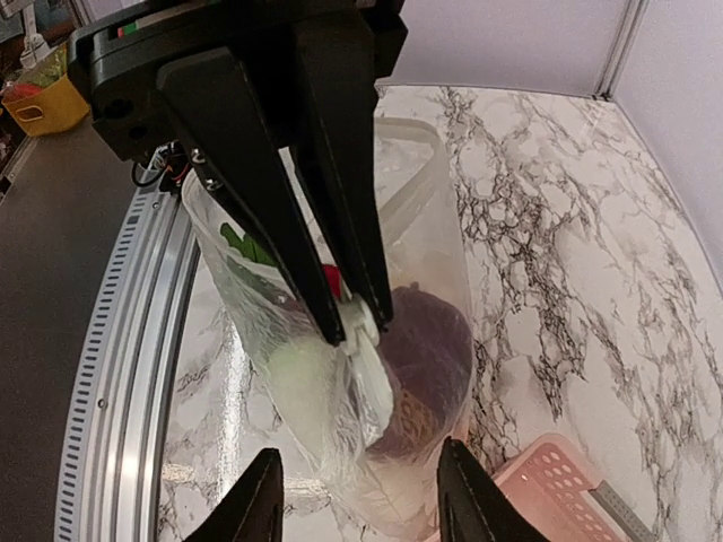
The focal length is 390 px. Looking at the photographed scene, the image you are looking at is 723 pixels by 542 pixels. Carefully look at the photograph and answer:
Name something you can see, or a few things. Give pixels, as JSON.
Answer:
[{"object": "zip-top bag", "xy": [329, 446]}]

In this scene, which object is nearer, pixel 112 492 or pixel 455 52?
pixel 112 492

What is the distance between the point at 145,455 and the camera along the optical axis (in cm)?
32.0

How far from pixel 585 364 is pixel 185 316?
434 millimetres

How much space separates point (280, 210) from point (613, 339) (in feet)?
1.382

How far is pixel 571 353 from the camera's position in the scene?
1.171ft

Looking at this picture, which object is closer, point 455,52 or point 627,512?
point 627,512

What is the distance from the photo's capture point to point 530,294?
0.398 metres

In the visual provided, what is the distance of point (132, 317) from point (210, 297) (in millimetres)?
102

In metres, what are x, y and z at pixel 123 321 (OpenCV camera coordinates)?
(-0.269, 0.062, 0.401)

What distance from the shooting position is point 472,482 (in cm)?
7.3

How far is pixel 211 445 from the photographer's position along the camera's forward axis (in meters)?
0.328

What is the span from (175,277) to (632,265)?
0.566m

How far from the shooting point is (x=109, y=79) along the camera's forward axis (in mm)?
71

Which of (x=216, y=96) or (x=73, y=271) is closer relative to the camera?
(x=216, y=96)

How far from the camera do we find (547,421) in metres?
0.323

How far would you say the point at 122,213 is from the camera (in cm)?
49.4

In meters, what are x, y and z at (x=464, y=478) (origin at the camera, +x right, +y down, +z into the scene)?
(0.025, 0.047, 0.076)
